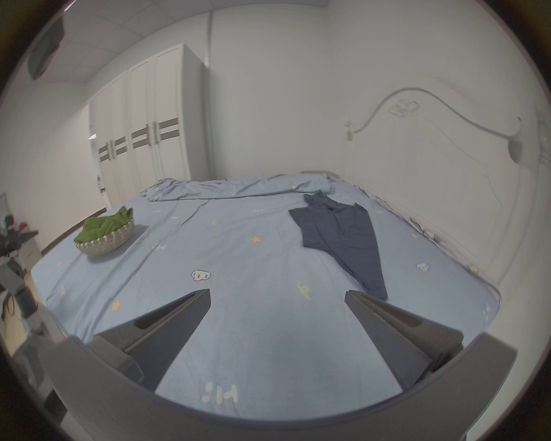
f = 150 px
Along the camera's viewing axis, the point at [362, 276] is 291mm out.
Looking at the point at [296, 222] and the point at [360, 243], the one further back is the point at [296, 222].
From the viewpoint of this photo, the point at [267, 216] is 629mm away.
